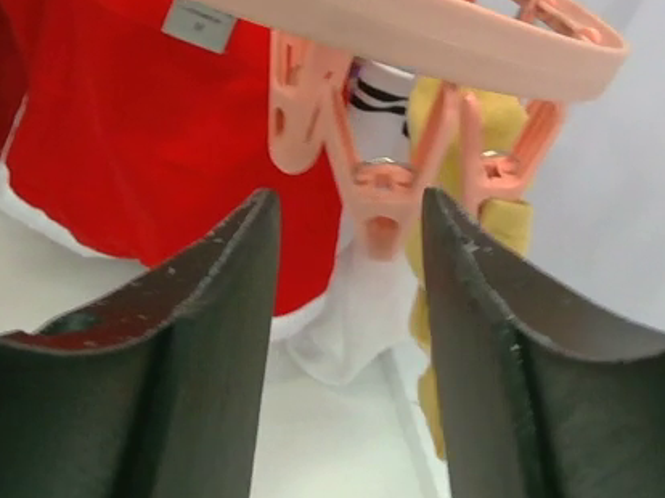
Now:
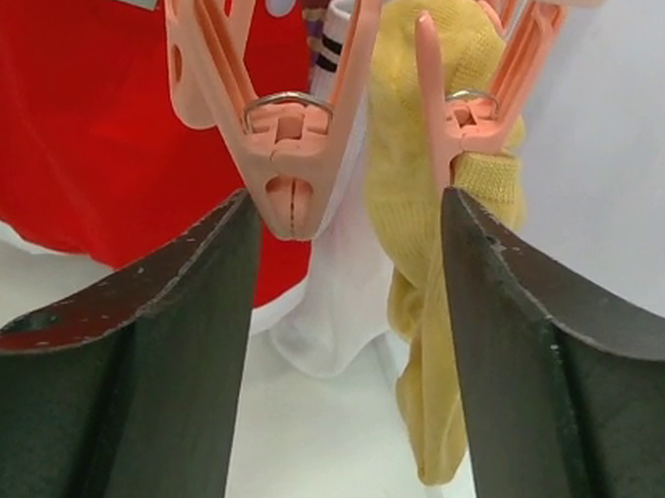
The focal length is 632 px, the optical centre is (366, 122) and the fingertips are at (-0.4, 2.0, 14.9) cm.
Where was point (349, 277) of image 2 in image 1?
[365, 292]
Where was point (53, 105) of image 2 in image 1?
[125, 128]
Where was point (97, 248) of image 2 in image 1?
[147, 254]
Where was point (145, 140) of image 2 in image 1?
[204, 163]
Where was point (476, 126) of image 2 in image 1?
[501, 178]
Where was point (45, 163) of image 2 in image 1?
[111, 177]
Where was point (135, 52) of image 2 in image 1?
[202, 87]
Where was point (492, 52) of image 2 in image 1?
[515, 120]
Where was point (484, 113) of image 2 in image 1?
[507, 168]
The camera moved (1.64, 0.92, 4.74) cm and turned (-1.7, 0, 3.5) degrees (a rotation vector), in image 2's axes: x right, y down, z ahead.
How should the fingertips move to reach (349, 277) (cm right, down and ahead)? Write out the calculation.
Same point in image 1: (365, 292)
Lens distortion: small
Corrected for the turn = (365, 292) rotated by (1.7, 0, -3.5) degrees = (375, 272)
Shift in x = 375 - 349 = 26 px
Pixels from centre = 375 - 366 = 9 px
Depth = (focal length · move right - pixels from centre · move ahead) / shift = (632 · 1.64 - 9 · 4.74) / 26 = (1036.48 - 42.66) / 26 = 993.82 / 26 = 38.2 cm
Right of the camera = (x - centre x) · depth / focal length = (349 - 366) · 38.2 / 632 = -1.0 cm
Down from the camera = (y - centre y) · depth / focal length = (277 - 122) · 38.2 / 632 = 9.4 cm
Offset = (right, down, depth) - fingertips = (-1.0, 9.4, 38.2) - (-0.4, 2.0, 14.9) = (-0.6, 7.4, 23.3) cm
Is that point where the fingertips would close? no
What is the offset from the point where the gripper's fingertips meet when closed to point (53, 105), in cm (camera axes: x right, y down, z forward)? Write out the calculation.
Same point in image 1: (125, 128)
Lens distortion: small
Corrected for the turn = (125, 128) rotated by (1.7, 0, -3.5) degrees = (125, 124)
Shift in x = 125 - 53 = 72 px
Pixels from centre = 125 - 366 = -241 px
Depth = (focal length · move right - pixels from centre · move ahead) / shift = (632 · 1.64 - (-241) · 4.74) / 72 = (1036.48 - (-1142.34)) / 72 = 2178.82 / 72 = 30.3 cm
Right of the camera = (x - centre x) · depth / focal length = (53 - 366) · 30.3 / 632 = -15.0 cm
Down from the camera = (y - centre y) · depth / focal length = (105 - 122) · 30.3 / 632 = -0.8 cm
Offset = (right, down, depth) - fingertips = (-15.0, -0.8, 30.3) - (-0.4, 2.0, 14.9) = (-14.6, -2.8, 15.4) cm
Is that point where the fingertips would close? no
